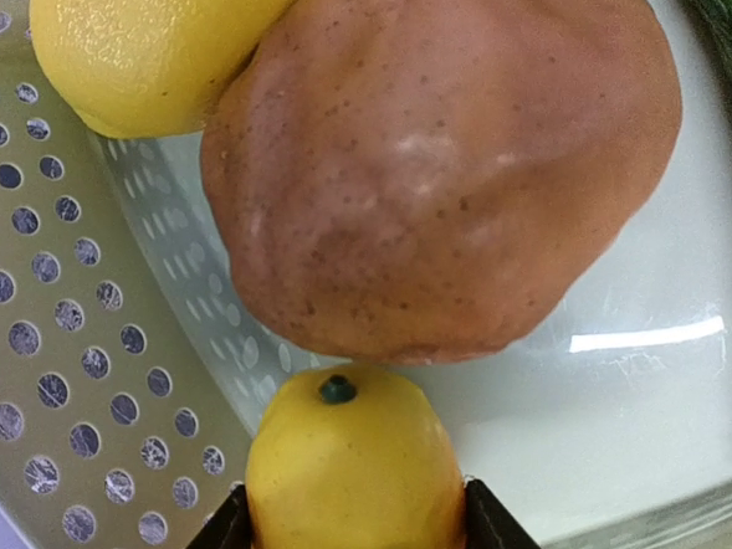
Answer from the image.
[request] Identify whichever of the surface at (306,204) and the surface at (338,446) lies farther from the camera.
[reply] the surface at (338,446)
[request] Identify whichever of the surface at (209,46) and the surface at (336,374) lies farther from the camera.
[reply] the surface at (336,374)
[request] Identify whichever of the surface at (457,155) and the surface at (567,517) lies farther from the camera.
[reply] the surface at (567,517)
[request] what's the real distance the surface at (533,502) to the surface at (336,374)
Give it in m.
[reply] 0.09 metres
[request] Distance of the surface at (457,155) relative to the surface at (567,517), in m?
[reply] 0.13 metres
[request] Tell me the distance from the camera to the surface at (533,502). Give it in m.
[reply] 0.12 metres
